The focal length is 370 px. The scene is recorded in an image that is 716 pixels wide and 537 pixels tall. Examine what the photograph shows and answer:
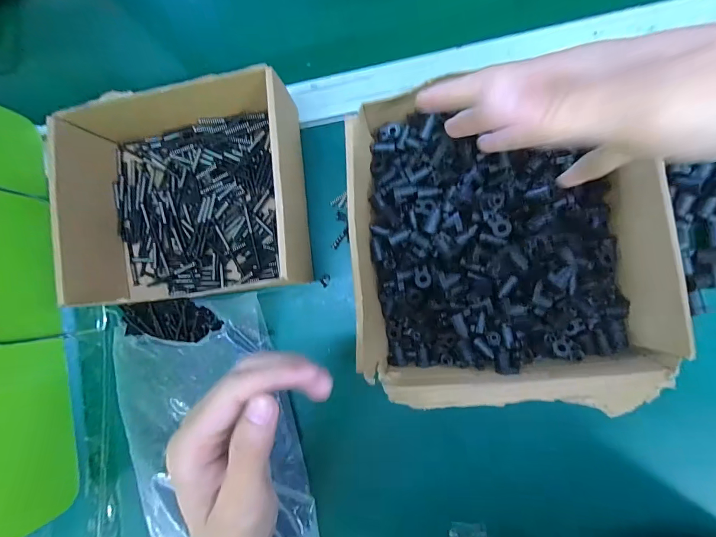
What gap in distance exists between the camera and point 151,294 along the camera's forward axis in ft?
1.199

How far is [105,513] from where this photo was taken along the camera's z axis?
38.3 cm

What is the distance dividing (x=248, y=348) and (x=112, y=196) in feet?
0.690

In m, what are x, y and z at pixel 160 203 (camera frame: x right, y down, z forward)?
(-0.197, -0.065, 0.370)

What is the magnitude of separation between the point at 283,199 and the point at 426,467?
28.2 cm

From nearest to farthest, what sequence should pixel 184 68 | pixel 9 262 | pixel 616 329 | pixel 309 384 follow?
pixel 309 384
pixel 616 329
pixel 9 262
pixel 184 68

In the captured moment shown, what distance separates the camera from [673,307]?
0.239m

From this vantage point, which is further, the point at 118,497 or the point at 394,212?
the point at 118,497

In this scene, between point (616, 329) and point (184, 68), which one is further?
point (184, 68)

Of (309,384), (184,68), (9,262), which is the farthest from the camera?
(184,68)

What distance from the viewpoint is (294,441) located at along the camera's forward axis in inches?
13.32

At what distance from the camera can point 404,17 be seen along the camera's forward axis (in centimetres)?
91.6

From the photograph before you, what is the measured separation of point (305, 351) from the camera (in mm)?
364

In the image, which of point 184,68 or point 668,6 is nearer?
point 668,6

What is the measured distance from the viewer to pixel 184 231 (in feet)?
1.181

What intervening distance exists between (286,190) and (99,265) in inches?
8.11

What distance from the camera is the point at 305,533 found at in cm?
32.1

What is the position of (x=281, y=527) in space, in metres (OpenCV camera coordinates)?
(-0.065, 0.220, 0.313)

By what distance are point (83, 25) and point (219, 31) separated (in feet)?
0.946

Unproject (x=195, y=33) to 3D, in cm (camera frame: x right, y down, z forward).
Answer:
(-35.7, -51.7, 81.2)

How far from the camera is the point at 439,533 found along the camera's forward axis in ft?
1.096

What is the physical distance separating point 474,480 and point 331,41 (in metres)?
1.005

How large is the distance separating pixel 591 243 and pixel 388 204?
0.517 ft
